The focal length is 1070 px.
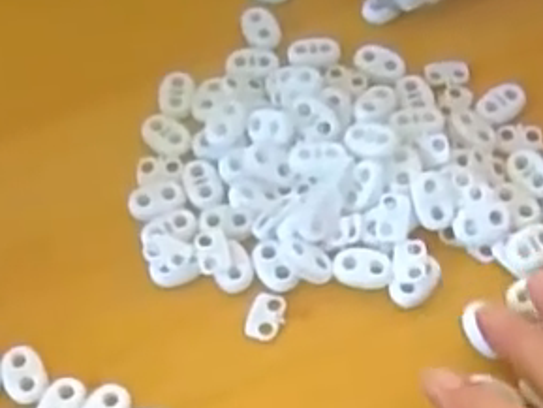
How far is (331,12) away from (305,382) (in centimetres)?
17.0

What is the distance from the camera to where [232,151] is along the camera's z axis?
42.8 cm

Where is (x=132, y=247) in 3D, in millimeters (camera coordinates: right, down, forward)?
(-54, 17, 417)

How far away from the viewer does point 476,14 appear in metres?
0.47

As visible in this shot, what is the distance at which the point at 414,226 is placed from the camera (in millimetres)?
407

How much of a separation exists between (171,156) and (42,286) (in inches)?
2.90

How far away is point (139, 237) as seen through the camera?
419mm

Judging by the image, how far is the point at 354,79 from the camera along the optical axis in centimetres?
45.2

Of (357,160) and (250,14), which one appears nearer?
(357,160)

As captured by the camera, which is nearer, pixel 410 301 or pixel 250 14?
pixel 410 301

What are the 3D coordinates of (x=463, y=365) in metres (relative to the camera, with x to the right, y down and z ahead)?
(0.070, 0.059, 0.388)

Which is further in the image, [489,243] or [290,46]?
[290,46]

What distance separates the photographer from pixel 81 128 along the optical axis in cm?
44.6

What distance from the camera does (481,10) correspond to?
0.47 m

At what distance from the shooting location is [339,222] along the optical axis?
40.7 cm

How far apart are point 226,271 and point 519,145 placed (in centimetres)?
12.8

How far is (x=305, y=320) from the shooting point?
1.315ft

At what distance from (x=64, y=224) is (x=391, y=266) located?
12.9 cm

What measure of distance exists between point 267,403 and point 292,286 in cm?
4.6

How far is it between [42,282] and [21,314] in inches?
0.58

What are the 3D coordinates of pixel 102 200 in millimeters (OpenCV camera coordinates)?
(-67, -1, 428)
